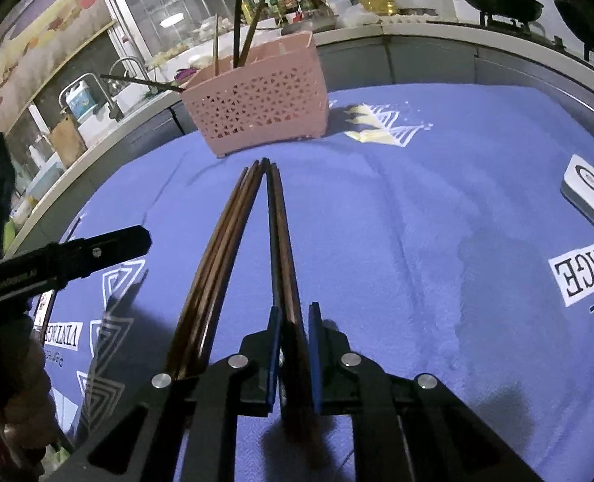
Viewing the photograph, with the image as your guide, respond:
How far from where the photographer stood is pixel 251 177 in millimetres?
234

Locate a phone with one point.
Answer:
[43, 313]

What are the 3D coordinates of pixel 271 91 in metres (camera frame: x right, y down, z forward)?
(-0.026, -0.157, 0.227)

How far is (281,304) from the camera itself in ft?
0.460

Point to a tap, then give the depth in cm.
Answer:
(143, 70), 73.2 cm

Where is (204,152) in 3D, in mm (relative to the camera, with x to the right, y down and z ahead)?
(-138, -134, 339)

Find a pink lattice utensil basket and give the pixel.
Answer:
(259, 103)

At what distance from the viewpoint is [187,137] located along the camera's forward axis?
1.502 feet

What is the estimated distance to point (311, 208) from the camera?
189 millimetres

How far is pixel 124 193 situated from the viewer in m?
0.369

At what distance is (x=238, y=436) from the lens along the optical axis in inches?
3.88

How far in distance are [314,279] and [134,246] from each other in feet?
0.362

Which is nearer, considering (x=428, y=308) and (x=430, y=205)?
(x=428, y=308)

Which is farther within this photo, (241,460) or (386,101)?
(386,101)

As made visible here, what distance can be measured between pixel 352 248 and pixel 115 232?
0.474 ft

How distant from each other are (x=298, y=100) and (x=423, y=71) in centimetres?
64.0

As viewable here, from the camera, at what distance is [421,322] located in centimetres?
11.1

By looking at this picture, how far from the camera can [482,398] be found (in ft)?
0.245

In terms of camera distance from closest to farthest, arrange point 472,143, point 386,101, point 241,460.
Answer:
point 241,460 → point 472,143 → point 386,101

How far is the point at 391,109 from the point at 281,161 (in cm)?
16.8
